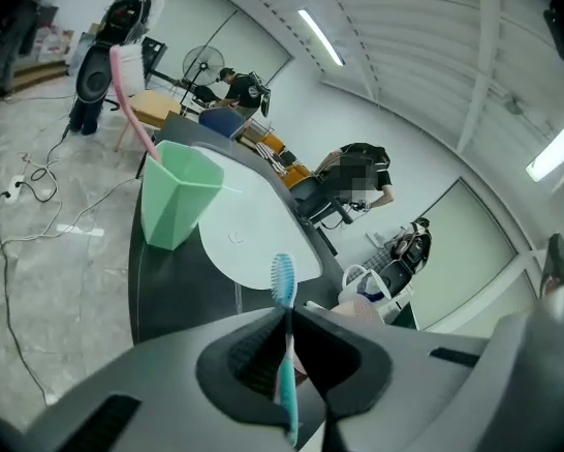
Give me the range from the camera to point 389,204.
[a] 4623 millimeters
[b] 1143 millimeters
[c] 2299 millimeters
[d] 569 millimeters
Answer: c
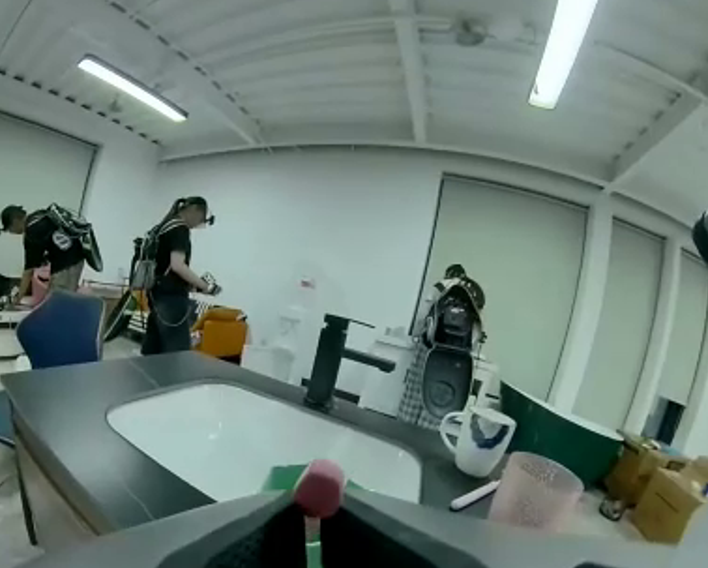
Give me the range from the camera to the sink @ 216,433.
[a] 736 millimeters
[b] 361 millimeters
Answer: b
